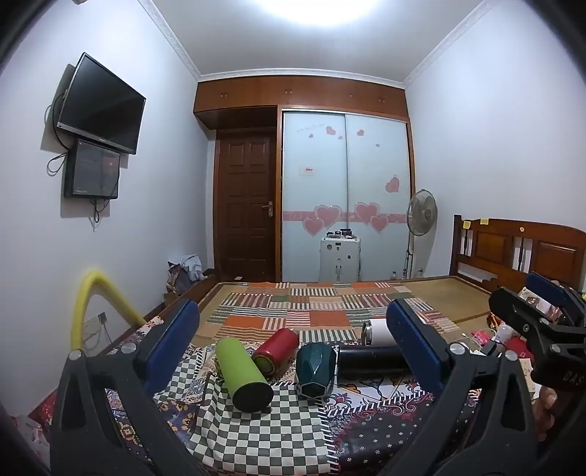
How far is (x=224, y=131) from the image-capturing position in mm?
2837

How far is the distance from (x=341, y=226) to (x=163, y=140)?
6.517ft

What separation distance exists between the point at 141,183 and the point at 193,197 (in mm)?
1063

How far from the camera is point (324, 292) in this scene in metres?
1.387

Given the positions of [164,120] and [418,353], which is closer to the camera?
[418,353]

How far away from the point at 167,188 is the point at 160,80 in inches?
41.06

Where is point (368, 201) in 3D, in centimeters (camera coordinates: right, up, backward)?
(81.8, 37.5, -234.4)

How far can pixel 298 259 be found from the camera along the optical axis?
7.900 ft

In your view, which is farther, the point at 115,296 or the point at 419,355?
the point at 115,296

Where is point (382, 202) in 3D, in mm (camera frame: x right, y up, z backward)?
(980, 373, -2342)

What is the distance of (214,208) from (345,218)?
1.736m

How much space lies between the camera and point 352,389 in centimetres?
31.8

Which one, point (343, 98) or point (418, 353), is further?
point (343, 98)

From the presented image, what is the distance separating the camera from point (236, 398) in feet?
0.845

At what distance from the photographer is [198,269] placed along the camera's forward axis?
2014mm

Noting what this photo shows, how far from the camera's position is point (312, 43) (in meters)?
1.601

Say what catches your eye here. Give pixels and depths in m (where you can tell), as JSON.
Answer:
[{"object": "teal faceted cup", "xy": [315, 369], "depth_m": 0.316}, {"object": "red cup", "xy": [275, 350], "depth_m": 0.384}, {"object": "checkered cloth", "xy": [256, 428]}, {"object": "black bottle", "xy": [370, 359], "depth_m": 0.338}, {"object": "yellow tube", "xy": [81, 306]}, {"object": "green cup", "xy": [244, 374], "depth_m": 0.293}]

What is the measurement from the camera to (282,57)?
1.860m
